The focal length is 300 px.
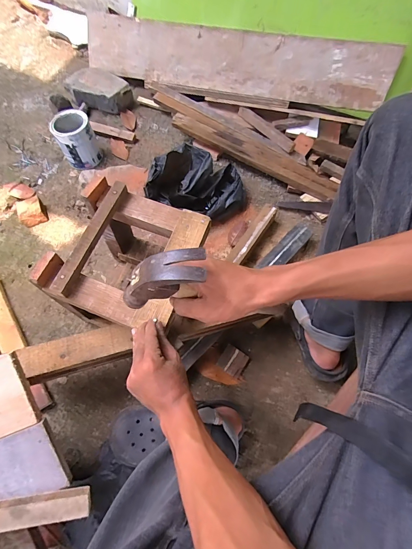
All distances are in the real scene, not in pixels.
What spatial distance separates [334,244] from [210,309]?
0.924ft

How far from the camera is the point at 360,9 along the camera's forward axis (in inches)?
34.25

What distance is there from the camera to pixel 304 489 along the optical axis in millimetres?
300

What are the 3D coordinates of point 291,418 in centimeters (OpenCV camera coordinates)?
(18.9, 31.8, 65.2)

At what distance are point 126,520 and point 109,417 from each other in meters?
0.293

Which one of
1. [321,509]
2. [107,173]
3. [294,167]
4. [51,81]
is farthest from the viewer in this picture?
[51,81]

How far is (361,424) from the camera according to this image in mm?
320

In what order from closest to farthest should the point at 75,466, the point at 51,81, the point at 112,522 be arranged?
1. the point at 112,522
2. the point at 75,466
3. the point at 51,81

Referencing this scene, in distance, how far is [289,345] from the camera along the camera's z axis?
0.723 meters

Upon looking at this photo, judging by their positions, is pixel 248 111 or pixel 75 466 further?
pixel 248 111

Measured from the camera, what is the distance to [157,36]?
0.946m

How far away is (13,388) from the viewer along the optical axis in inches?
16.80

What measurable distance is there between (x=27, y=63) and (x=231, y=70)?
2.547 ft

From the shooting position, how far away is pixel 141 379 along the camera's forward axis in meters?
0.390

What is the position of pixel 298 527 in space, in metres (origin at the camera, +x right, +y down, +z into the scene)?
(0.086, 0.235, 0.274)

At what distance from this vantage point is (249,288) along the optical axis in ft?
1.059

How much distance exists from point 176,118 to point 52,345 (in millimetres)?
762

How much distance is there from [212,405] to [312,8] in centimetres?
115.2

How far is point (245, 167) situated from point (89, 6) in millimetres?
1007

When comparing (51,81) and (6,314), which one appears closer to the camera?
(6,314)

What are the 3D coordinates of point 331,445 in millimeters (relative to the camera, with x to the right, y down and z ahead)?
(136, 186, 322)

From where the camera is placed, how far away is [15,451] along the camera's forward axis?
0.430m

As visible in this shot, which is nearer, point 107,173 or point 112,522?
point 112,522
